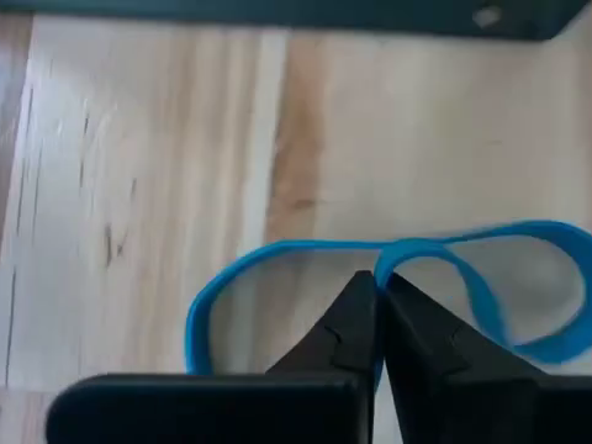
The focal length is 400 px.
By my estimate, the surface at (482, 343) is 2.5in from the camera.
By my estimate, the surface at (559, 322) is 4.4in from the camera.
By my estimate, the surface at (359, 115) is 4.9in from the camera.
By my estimate, the surface at (114, 109) is 5.4in from the camera.
By my estimate, the surface at (63, 269) is 5.4in from the camera.
